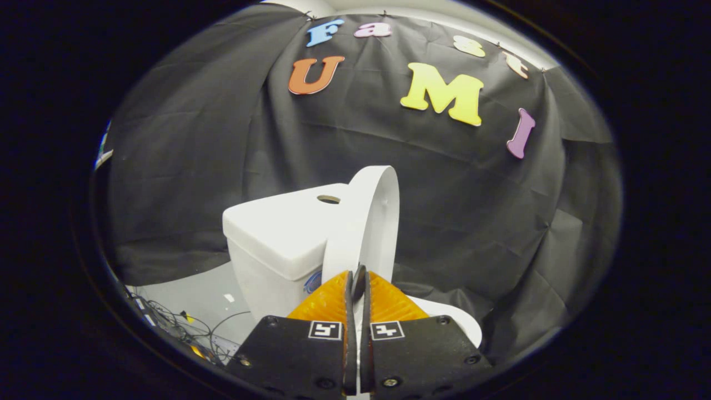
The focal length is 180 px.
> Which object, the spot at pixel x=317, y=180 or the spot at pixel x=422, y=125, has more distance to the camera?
The spot at pixel x=317, y=180
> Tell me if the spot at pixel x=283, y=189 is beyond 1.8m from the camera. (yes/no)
No
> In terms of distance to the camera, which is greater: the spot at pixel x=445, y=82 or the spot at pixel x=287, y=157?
The spot at pixel x=287, y=157
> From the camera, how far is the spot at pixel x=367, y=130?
0.85m
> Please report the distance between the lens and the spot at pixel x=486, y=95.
0.56m
